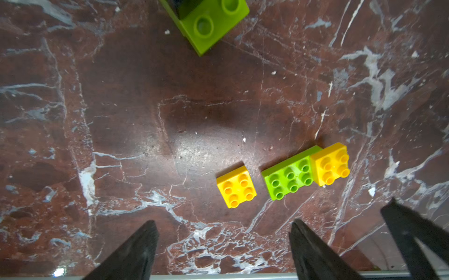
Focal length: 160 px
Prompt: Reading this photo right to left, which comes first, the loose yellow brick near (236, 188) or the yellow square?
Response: the yellow square

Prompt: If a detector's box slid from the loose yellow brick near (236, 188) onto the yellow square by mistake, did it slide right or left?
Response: right

